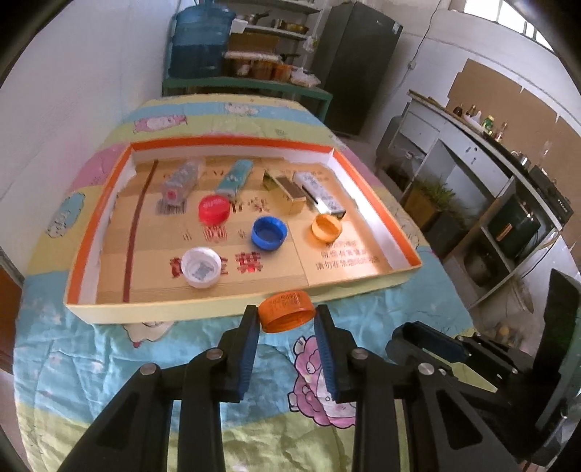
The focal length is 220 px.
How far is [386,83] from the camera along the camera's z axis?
1.578 metres

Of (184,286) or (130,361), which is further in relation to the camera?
(184,286)

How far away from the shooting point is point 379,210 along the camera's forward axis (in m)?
0.243

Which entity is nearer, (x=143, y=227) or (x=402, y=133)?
(x=143, y=227)

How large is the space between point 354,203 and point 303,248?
0.119 meters

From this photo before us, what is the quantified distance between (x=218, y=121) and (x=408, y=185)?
1.249 meters

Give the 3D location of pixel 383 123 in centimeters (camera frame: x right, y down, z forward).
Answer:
(96.8, -131.6, 181.6)

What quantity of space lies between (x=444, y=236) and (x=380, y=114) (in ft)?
5.067

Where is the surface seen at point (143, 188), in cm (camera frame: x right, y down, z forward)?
(-15.6, -7.1, 20.0)

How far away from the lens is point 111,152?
242mm

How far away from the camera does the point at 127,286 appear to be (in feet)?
0.454

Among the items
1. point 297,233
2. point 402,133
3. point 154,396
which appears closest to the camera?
point 154,396

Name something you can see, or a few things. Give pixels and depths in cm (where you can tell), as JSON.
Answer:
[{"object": "red cap", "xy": [214, 209], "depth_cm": 18.7}, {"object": "orange bottle cap", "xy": [287, 311], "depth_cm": 10.6}, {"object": "white cap", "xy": [200, 267], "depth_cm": 16.2}, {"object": "white wall", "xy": [73, 91]}, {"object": "blue cap", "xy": [269, 232], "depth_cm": 19.8}, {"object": "light orange cap", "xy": [327, 227], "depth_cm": 22.5}]

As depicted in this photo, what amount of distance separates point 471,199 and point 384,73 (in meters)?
1.494

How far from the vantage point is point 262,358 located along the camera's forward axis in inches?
5.43

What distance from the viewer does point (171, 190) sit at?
181 millimetres

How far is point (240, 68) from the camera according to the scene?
29.13 inches

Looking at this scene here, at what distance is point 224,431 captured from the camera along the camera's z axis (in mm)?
100
